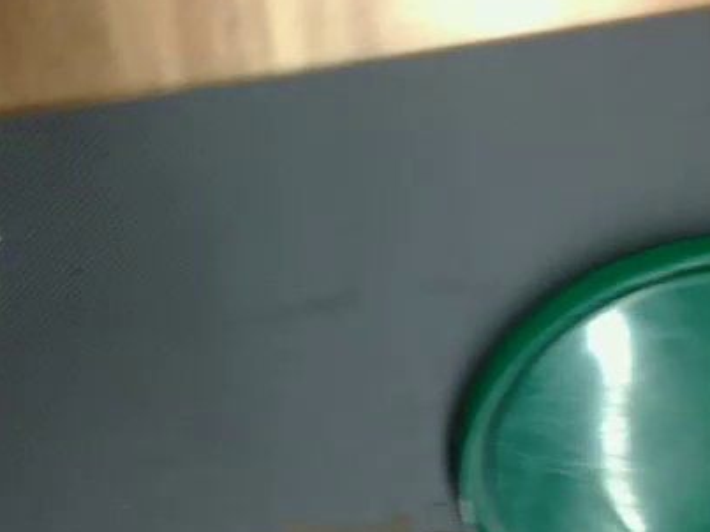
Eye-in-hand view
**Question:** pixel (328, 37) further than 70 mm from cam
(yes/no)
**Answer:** yes

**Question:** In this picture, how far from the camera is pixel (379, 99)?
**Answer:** 172 mm

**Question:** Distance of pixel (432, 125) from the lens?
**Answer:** 175 mm

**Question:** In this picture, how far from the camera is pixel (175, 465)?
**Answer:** 199 mm

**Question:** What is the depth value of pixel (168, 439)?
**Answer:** 196 mm

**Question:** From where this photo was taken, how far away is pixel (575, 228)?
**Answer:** 189 mm

